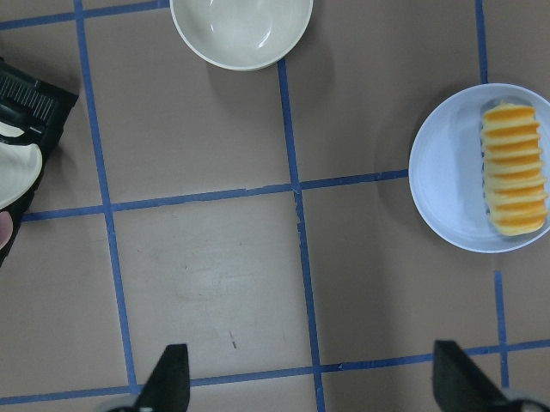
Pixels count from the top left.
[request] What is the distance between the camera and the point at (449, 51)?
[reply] 484mm
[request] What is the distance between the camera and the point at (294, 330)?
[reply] 515mm
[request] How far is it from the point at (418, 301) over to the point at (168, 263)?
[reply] 322mm
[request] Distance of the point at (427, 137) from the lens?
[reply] 480mm
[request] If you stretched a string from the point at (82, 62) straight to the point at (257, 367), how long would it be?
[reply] 445mm
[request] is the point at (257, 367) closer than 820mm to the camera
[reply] yep
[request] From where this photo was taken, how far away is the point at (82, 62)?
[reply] 490mm
